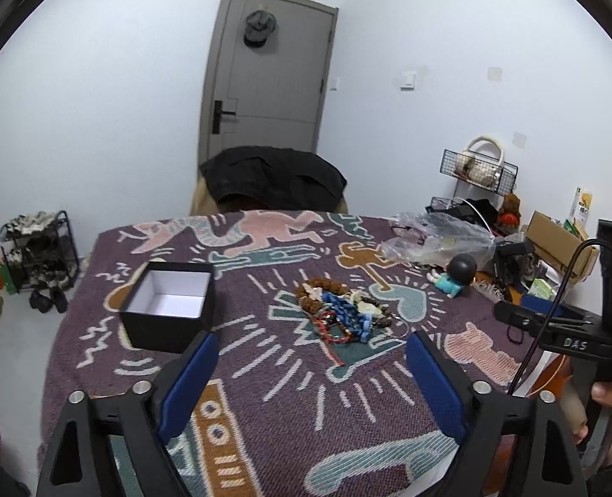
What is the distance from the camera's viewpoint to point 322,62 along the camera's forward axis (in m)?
1.57

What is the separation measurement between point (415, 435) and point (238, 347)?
0.749 ft

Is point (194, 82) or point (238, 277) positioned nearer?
point (238, 277)

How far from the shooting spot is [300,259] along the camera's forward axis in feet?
1.66

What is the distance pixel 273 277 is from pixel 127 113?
1.58 m

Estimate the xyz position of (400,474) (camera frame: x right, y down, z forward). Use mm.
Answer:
(86, 208, 159)

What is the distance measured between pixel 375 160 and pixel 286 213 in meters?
0.93

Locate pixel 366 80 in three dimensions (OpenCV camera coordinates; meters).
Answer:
(0.354, -1.017, 1.296)

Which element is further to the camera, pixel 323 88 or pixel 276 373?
pixel 323 88

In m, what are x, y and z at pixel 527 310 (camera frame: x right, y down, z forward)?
(0.181, 0.048, 0.151)

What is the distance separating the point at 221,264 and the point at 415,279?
0.38 m

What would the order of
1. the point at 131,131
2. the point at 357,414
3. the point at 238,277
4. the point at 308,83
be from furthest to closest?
the point at 308,83 → the point at 131,131 → the point at 238,277 → the point at 357,414

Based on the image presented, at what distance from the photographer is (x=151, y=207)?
1.54 metres

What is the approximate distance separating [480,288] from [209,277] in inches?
21.20

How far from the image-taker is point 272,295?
0.39 m

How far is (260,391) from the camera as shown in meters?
0.24

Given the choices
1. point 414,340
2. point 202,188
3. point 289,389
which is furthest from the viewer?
point 202,188

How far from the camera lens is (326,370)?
27.6 cm

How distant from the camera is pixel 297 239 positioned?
0.59 meters

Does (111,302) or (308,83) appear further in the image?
(308,83)

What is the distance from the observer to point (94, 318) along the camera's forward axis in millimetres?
268

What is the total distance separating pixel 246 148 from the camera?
82.2 centimetres

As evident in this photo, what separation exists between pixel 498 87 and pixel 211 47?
158.8cm
